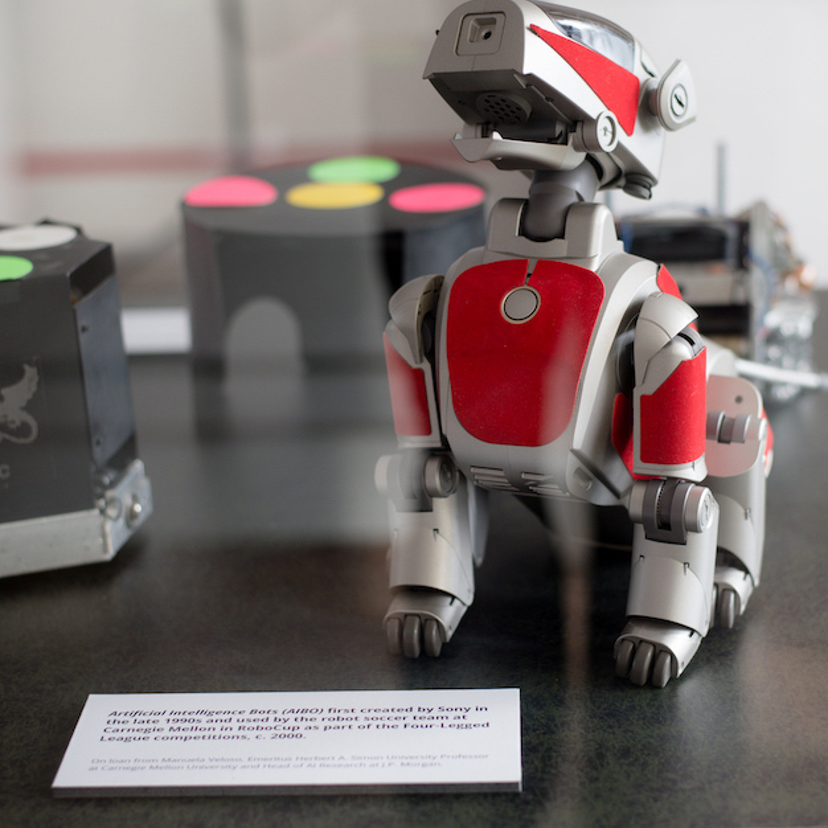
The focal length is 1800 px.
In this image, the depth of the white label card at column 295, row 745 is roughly 72.0 centimeters.
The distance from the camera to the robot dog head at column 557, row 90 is 69.3 centimeters.
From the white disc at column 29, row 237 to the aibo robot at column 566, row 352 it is 29.7 centimeters.
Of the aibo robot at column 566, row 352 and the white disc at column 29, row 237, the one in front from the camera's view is the aibo robot.
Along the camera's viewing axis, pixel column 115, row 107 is 102.3 centimeters out.
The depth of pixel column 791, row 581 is 83.5 centimeters.
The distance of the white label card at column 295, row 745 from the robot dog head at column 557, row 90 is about 27.8 centimeters.
